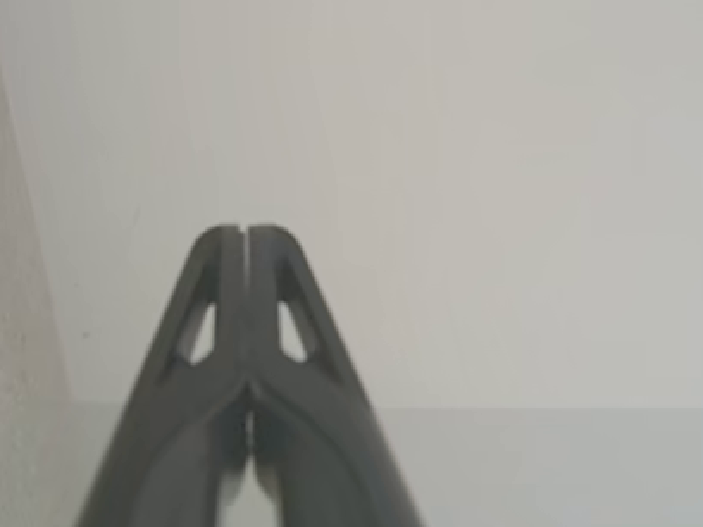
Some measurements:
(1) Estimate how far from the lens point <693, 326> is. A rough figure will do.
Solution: 58 centimeters
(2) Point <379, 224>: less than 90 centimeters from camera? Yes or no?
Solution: yes
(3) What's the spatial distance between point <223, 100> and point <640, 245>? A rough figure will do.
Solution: 27 centimeters
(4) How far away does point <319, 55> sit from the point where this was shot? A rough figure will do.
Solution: 45 centimeters
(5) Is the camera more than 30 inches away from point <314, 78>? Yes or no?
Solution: no
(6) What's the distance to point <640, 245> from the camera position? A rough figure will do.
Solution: 54 centimeters
